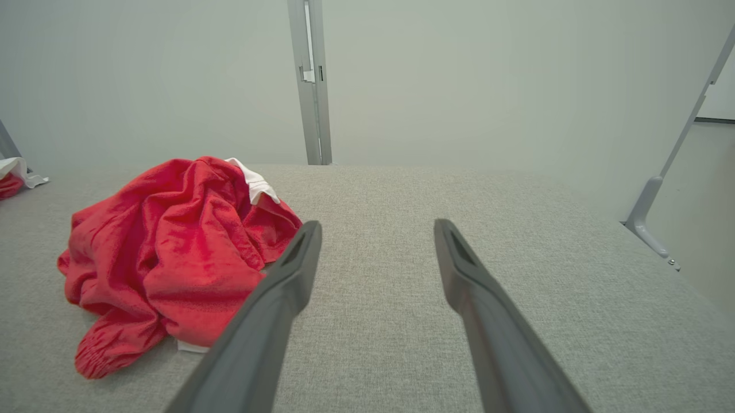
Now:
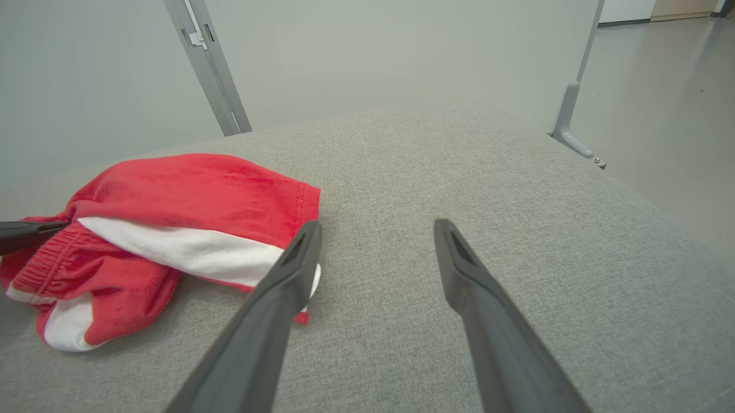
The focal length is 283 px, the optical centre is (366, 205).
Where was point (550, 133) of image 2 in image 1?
[623, 222]
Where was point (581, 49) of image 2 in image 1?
[670, 146]
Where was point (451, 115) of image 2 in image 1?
[533, 191]
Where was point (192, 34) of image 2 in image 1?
[306, 72]
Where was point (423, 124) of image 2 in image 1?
[505, 195]
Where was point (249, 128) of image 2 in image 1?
[330, 160]
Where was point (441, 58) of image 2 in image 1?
[522, 130]
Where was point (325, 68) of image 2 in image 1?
[411, 119]
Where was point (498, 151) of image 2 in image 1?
[581, 239]
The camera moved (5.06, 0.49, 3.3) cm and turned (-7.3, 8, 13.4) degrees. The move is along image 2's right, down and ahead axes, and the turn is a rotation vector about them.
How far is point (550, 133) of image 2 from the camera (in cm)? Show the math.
Match in image 1: (623, 222)
Lens distortion: too large to triangulate
Depth ≈ 95.5 cm
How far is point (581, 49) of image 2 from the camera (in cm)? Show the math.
Match in image 1: (670, 146)
Lens distortion: too large to triangulate
Depth ≈ 79.2 cm
